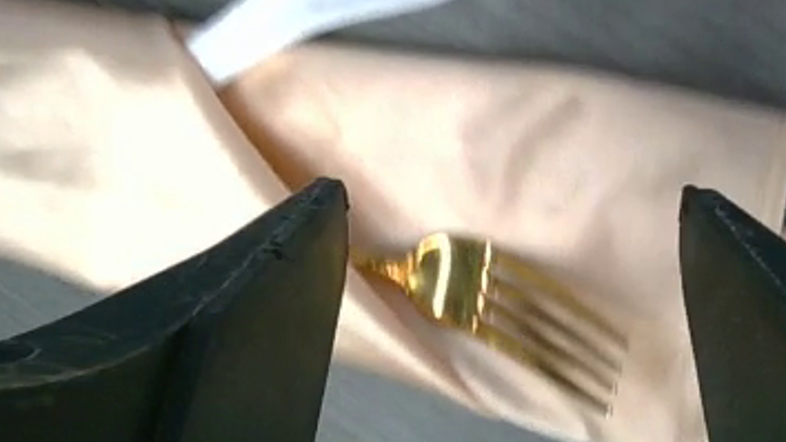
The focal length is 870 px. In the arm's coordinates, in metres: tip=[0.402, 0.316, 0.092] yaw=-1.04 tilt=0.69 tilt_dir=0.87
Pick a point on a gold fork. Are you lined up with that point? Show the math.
Gold fork: pixel (474, 289)
Spot straight below the gripper: (584, 117)
Offset right in the image ≈ -0.028 m
Offset up in the image ≈ -0.050 m
Image right, in the arm's axes = (cos(yaw), sin(yaw)) = (cos(-1.04), sin(-1.04)) = (0.506, -0.862)
Image up, in the arm's axes = (-sin(yaw), cos(yaw)) = (0.862, 0.506)
Move = offset right * image right + offset up * image up = -0.028 * (0.506, -0.862) + (-0.050) * (0.862, 0.506) = (-0.057, -0.001) m
New position = tip + move = (0.402, 0.316) + (-0.057, -0.001) = (0.345, 0.315) m
Distance to move = sqrt((-0.057)^2 + (-0.001)^2) = 0.057 m
Lined up (within 0.02 m)? 0.057 >= 0.02, so no
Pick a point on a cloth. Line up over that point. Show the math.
Cloth: pixel (101, 163)
Spot straight below the gripper: (584, 117)
Offset right in the image ≈ -0.136 m
Offset up in the image ≈ -0.022 m
Image right, in the arm's axes = (cos(yaw), sin(yaw)) = (cos(-1.04), sin(-1.04)) = (0.506, -0.862)
Image up, in the arm's axes = (-sin(yaw), cos(yaw)) = (0.862, 0.506)
Move = offset right * image right + offset up * image up = -0.136 * (0.506, -0.862) + (-0.022) * (0.862, 0.506) = (-0.088, 0.106) m
New position = tip + move = (0.402, 0.316) + (-0.088, 0.106) = (0.314, 0.422) m
Distance to move = sqrt((-0.088)^2 + 0.106^2) = 0.138 m
Lined up before moving (within 0.02 m)? 0.138 >= 0.02, so no
